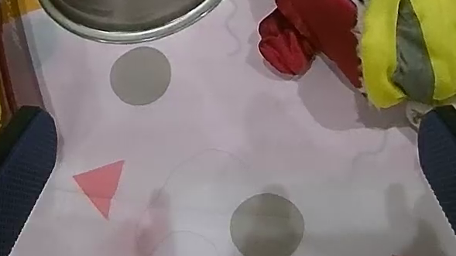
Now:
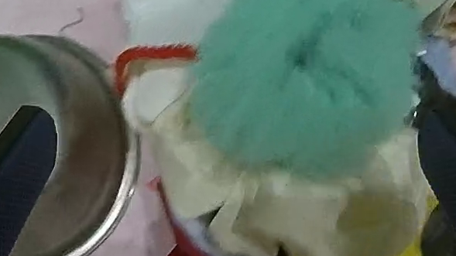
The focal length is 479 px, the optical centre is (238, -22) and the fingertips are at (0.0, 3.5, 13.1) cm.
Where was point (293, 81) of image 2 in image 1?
out of view
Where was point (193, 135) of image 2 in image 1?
out of view
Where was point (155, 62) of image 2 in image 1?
out of view
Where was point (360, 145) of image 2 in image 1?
out of view
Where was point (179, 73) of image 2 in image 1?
out of view
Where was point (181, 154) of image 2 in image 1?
out of view
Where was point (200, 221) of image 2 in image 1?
out of view
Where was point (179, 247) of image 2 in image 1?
[278, 9]
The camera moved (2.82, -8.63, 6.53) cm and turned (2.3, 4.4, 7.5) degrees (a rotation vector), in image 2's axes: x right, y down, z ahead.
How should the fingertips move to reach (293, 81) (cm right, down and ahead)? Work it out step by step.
In image 1: out of view, so can't triangulate
Depth by eye ≈ 13.8 cm
Right of the camera = (x - centre x) × depth / focal length = (293 - 238) × 13.8 / 479 = 1.6 cm
Down from the camera = (y - centre y) × depth / focal length = (81 - (-22)) × 13.8 / 479 = 3.0 cm
Offset = (right, down, depth) - fingertips = (1.6, 3.0, 13.8) - (0.0, 3.5, 13.1) = (1.6, -0.5, 0.7) cm
Would the fingertips close on that exact spot? maybe
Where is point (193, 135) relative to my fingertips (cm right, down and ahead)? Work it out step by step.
In image 1: out of view, so can't triangulate
Depth by eye ≈ 15.8 cm
Right of the camera ≈ -1.5 cm
Down from the camera ≈ 5.4 cm
Offset = (right, down, depth) - fingertips = (-1.5, 5.4, 15.8) - (0.0, 3.5, 13.1) = (-1.5, 1.9, 2.7) cm
Would the fingertips close on that exact spot? no
